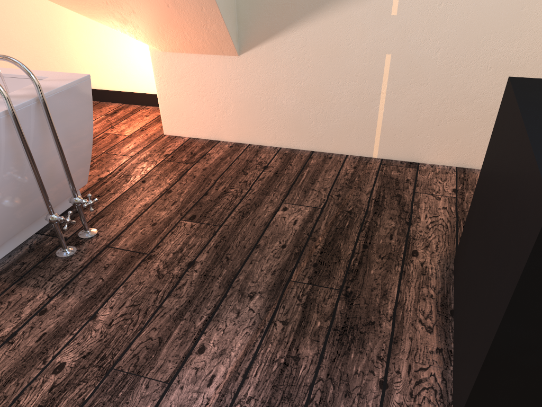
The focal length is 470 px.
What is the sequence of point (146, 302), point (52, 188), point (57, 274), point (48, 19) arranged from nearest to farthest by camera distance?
1. point (146, 302)
2. point (57, 274)
3. point (52, 188)
4. point (48, 19)

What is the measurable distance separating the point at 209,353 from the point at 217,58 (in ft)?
6.13

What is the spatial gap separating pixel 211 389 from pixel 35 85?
1.28 metres

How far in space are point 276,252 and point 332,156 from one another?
1046 millimetres

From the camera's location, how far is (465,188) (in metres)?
2.51

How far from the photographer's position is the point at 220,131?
10.1 feet

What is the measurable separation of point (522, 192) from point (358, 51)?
1716 millimetres

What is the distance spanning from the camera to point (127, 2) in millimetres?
2526

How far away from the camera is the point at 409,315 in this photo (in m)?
1.72

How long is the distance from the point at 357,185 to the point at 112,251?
1.31 m

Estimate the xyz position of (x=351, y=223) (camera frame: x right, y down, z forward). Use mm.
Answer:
(385, 5, 2235)

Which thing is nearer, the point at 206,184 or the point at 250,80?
the point at 206,184

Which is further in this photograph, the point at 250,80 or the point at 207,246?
the point at 250,80

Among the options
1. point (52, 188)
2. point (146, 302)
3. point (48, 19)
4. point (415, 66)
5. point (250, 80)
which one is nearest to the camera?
point (146, 302)

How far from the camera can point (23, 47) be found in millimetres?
3830

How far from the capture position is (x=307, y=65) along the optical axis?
2656 mm

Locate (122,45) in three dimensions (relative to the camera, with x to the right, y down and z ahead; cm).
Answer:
(-113, -134, 355)

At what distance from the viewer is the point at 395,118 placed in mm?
2672

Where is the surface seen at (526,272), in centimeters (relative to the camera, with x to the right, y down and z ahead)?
(50, 10, 92)

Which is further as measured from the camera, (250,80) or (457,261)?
(250,80)

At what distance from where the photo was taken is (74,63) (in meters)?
3.77

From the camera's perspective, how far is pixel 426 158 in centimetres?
275

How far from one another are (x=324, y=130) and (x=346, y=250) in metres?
1.05
